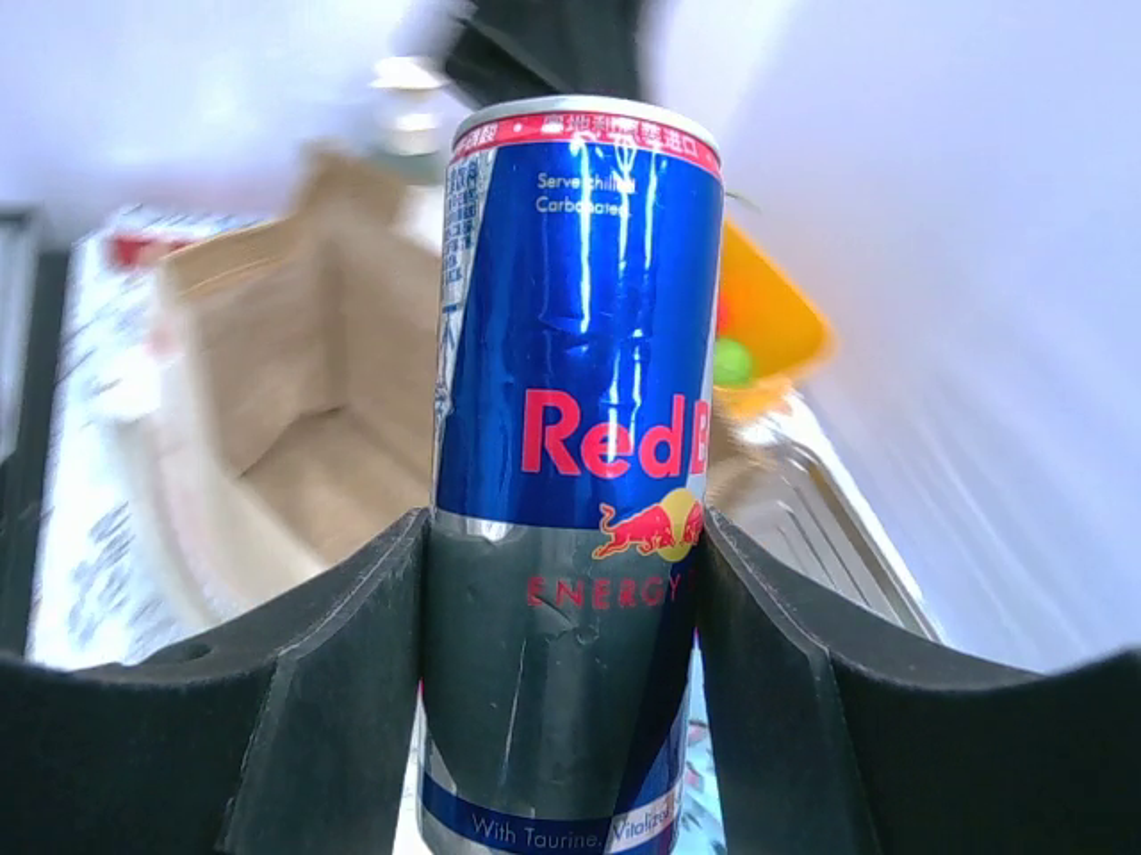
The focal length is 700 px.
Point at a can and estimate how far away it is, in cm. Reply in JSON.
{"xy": [583, 200], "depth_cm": 11.1}
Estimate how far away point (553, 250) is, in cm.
11.2
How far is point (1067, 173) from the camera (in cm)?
52.9
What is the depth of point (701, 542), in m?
0.133
